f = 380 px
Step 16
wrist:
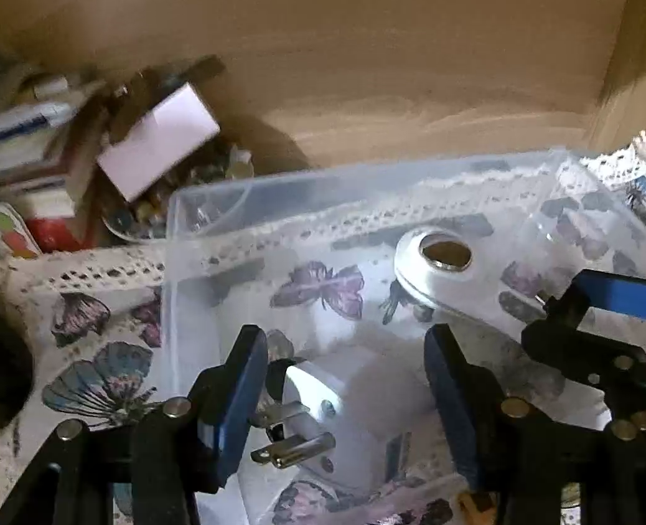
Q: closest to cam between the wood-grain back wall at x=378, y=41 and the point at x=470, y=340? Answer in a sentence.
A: Depth-wise, of the wood-grain back wall at x=378, y=41 and the point at x=470, y=340, the nearer is the point at x=470, y=340.
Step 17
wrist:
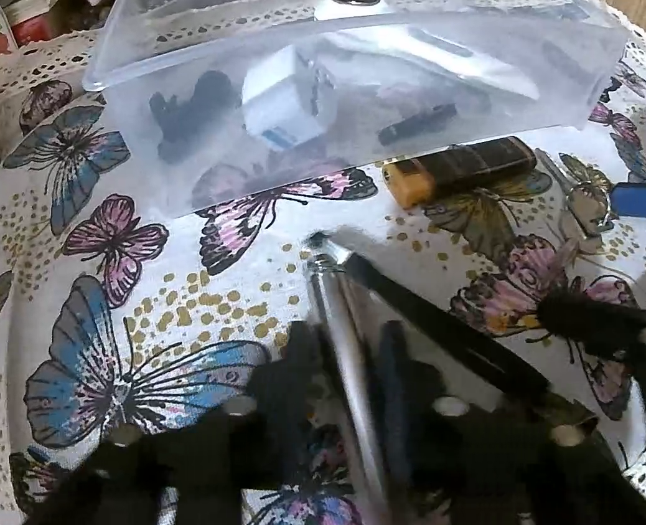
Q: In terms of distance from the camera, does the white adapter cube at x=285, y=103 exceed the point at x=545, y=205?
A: no
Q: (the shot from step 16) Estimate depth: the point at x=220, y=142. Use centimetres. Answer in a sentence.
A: From the look of it, the point at x=220, y=142 is 24.6 cm from the camera.
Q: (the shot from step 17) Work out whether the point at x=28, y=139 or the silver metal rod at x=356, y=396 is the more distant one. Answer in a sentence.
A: Between the silver metal rod at x=356, y=396 and the point at x=28, y=139, the one that lies farther from the camera is the point at x=28, y=139.
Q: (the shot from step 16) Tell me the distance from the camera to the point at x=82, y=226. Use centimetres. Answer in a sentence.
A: From where the picture was taken, the point at x=82, y=226 is about 18.8 cm away.
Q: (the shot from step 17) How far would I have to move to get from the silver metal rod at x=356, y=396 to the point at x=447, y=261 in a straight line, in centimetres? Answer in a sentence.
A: The direct distance between the silver metal rod at x=356, y=396 and the point at x=447, y=261 works out to 6.6 cm.
